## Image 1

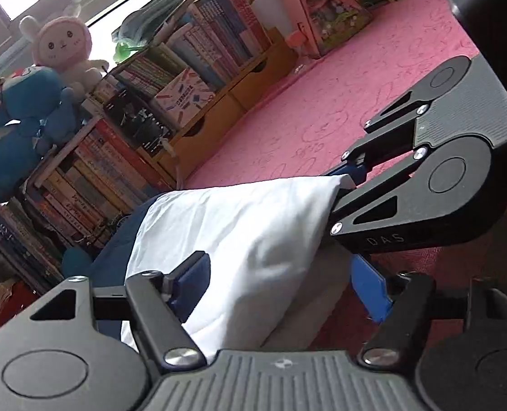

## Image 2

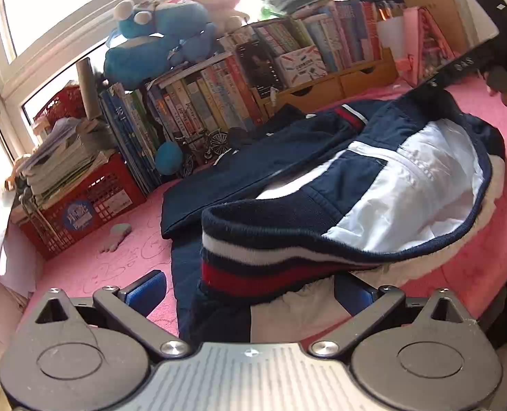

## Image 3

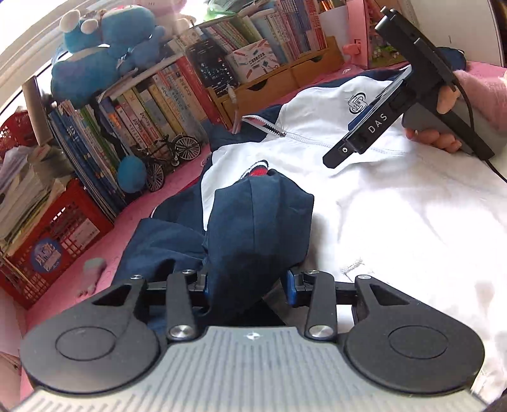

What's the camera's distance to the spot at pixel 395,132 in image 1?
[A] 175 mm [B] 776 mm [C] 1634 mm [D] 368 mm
[A]
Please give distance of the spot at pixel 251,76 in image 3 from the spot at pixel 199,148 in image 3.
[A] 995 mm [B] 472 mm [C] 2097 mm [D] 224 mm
[D]
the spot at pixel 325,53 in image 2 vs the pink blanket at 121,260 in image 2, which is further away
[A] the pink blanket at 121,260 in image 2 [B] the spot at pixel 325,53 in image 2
[B]
